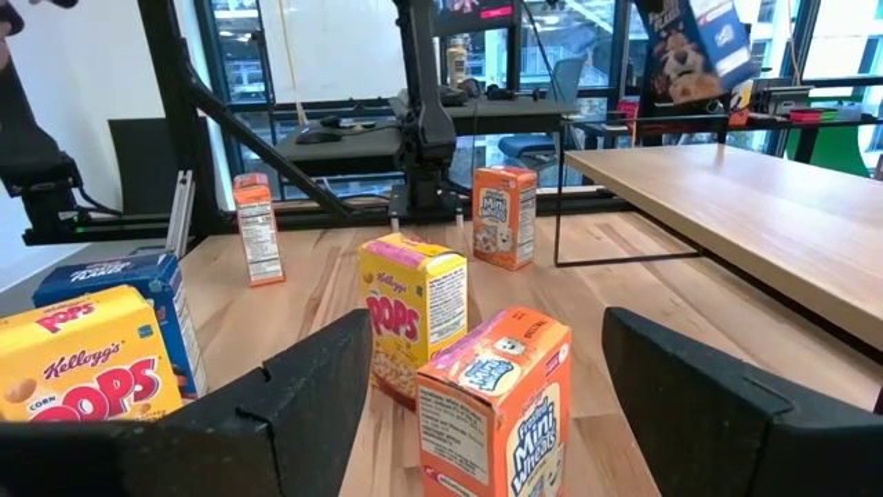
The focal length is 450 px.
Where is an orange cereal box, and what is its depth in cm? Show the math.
Location: (253, 195)
Endpoints: (249, 175), (267, 284)
Span in the image = √((267 - 249)² + (284 - 175)²) = 110 px
Physical span ≈ 13.4 cm
Depth = focal length · physical span / span in the image = 450 · 13.4 / 110 = 54.8 cm
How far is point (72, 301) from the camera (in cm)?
24.9
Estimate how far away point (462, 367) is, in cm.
19.2
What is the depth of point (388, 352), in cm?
34.2
